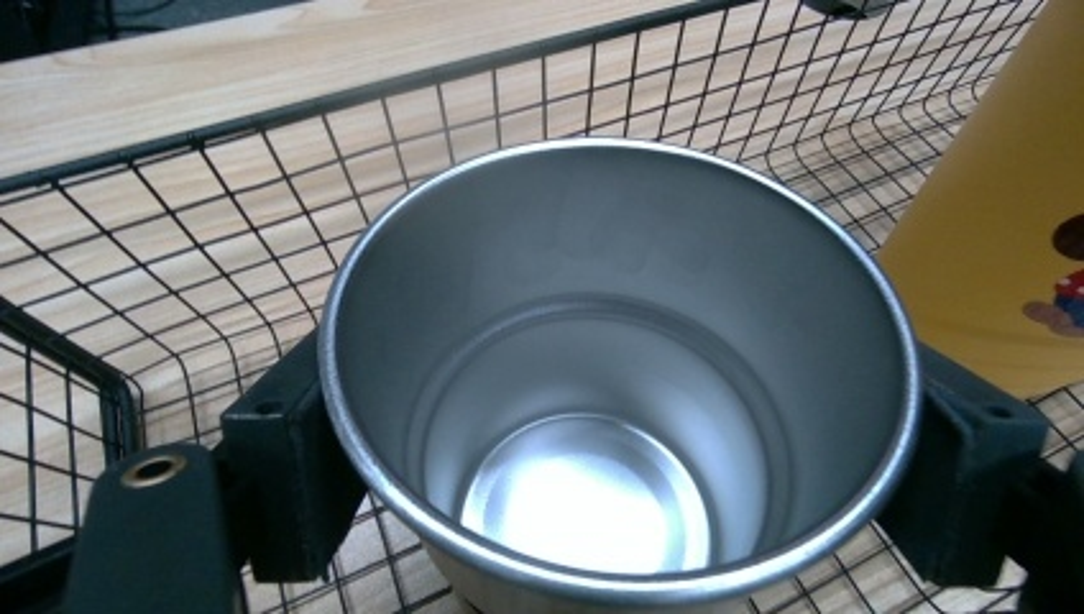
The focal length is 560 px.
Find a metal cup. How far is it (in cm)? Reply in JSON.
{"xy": [619, 369], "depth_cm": 12.3}
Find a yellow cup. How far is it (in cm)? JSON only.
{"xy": [980, 257], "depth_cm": 12.6}
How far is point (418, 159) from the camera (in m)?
0.211
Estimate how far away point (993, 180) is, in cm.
11.9
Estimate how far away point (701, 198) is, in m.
0.089
